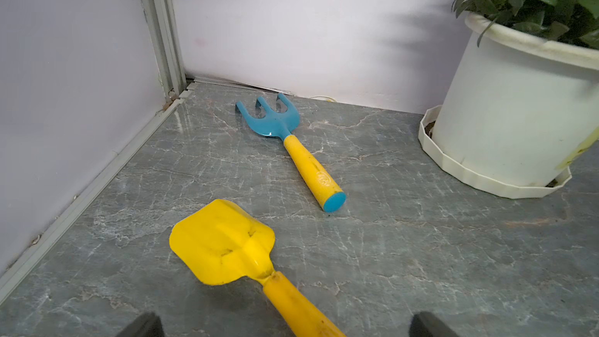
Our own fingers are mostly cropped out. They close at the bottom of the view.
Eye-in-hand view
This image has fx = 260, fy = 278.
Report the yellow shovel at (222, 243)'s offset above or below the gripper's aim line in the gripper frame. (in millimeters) For the arm to point straight at the yellow shovel at (222, 243), its up/down shift in gripper coordinates is 44 mm down.
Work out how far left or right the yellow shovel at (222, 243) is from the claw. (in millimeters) 45 mm to the left to line up with the yellow shovel at (222, 243).
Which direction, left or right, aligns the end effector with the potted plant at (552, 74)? Right, no doubt.
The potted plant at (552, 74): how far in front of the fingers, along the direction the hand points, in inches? Roughly 6.2 in ahead of the tips.
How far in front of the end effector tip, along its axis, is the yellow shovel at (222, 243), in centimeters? Still 9.5 cm.
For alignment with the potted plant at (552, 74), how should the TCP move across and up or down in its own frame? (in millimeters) The in-plane displacement from the gripper axis to the potted plant at (552, 74) amounts to 216 mm to the right and 64 mm up.
